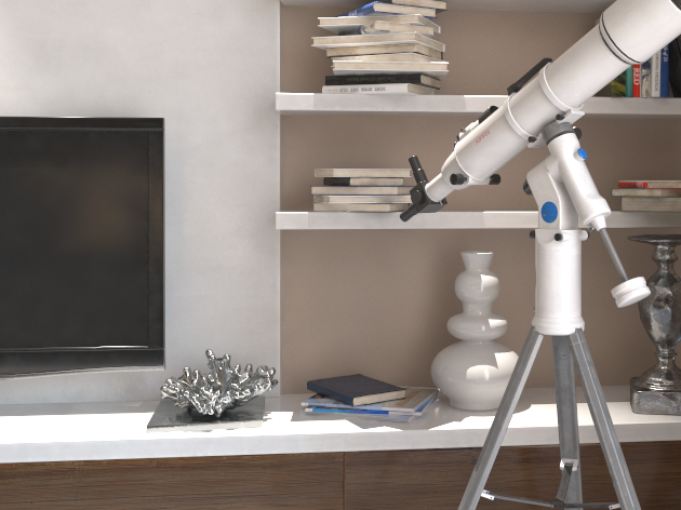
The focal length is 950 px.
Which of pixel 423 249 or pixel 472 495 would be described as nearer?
pixel 472 495

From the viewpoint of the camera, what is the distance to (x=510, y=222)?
2.64 m

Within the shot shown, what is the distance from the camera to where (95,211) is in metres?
2.72

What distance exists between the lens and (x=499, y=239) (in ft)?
9.42

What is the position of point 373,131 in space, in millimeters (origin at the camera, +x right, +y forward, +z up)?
(99, 2859, 371)

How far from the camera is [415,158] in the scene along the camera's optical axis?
210cm

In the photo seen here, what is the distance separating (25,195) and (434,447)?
1.29 meters

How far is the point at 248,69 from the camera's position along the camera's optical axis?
2.81 metres

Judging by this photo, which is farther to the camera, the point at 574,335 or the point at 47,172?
the point at 47,172

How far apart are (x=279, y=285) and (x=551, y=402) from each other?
2.82 feet

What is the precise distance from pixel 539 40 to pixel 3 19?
154 centimetres

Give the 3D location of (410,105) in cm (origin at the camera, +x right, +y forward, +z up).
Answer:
(19, 262, 41)

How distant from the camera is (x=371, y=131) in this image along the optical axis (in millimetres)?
2860

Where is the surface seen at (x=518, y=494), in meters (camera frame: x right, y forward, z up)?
(0.46, 2.47, -0.62)

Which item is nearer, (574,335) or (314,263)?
(574,335)

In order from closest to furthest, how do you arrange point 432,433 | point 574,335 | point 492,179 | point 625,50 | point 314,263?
1. point 625,50
2. point 574,335
3. point 492,179
4. point 432,433
5. point 314,263

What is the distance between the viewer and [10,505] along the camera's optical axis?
2.51 meters

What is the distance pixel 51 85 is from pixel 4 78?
0.42 feet

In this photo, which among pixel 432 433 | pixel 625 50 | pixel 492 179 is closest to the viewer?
pixel 625 50

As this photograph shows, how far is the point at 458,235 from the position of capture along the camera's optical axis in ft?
9.43

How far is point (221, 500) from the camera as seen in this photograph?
2497mm

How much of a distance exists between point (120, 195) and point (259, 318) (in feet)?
1.73

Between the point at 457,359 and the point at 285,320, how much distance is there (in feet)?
1.88
